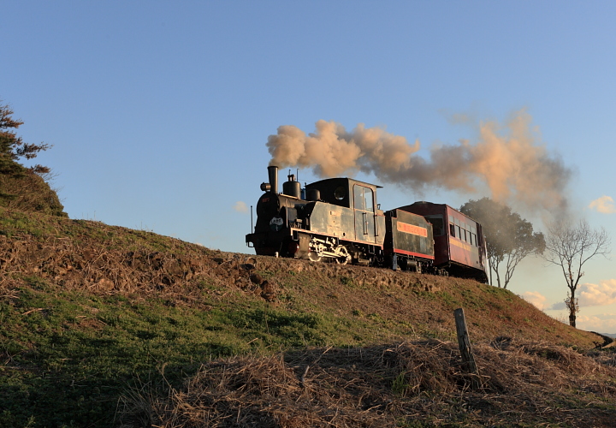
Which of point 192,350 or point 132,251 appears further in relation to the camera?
point 132,251

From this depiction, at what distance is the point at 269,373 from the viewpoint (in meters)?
7.05

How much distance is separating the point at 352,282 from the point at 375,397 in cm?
1151

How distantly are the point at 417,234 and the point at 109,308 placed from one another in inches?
683

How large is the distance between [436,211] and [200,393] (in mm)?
22979

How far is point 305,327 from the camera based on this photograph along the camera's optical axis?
39.6ft

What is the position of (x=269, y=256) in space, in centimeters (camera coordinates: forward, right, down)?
(1777, -119, 132)

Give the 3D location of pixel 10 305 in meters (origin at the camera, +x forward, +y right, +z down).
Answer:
(9.88, -5.16, 1.58)

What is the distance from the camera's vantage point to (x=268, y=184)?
64.8 feet

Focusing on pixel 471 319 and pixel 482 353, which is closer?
pixel 482 353

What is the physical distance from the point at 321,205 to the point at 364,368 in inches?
467

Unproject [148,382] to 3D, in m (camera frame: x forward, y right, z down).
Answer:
(7.32, -2.05, 2.16)

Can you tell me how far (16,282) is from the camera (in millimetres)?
10789

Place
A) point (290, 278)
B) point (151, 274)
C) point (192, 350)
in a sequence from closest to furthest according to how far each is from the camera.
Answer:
point (192, 350), point (151, 274), point (290, 278)

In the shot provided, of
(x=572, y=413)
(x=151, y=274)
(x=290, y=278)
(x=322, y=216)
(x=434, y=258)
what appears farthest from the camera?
(x=434, y=258)

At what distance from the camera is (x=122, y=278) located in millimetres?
12367

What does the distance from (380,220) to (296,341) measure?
12.4 meters

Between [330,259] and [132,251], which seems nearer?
[132,251]

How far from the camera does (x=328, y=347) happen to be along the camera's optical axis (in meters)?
8.58

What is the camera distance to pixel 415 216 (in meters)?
25.9

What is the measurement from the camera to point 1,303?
32.3ft

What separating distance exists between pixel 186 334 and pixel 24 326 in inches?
104

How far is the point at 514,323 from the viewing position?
73.2 feet
